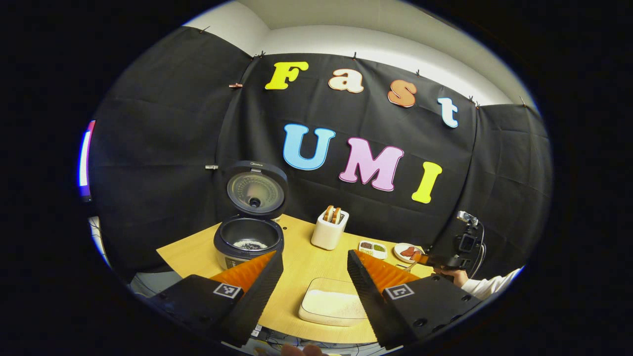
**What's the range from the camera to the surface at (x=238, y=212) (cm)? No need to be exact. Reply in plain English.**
From where the picture was taken, the surface at (x=238, y=212) is about 54 centimeters away.

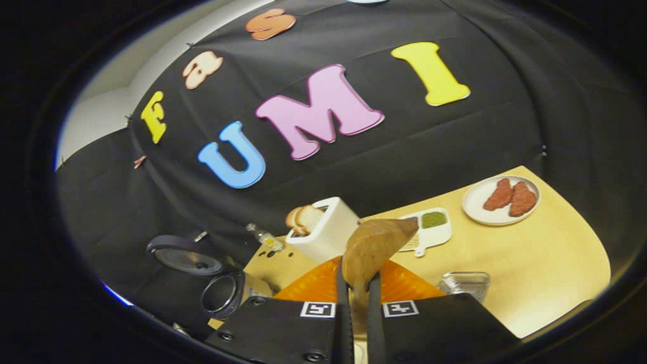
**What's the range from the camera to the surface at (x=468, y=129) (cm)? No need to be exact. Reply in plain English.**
From where the picture was taken, the surface at (x=468, y=129) is about 43 centimeters away.

